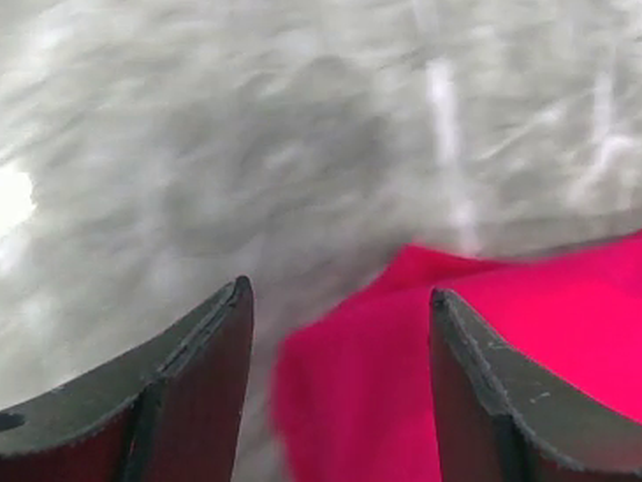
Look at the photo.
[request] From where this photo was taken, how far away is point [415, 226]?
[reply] 20.8 cm
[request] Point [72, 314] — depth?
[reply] 18.1 cm
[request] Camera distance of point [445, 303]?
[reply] 13.1 cm
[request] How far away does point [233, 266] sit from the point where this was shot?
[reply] 19.2 cm
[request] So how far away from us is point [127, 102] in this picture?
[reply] 18.1 cm
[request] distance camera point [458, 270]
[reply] 20.5 cm
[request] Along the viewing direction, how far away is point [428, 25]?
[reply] 20.5 cm
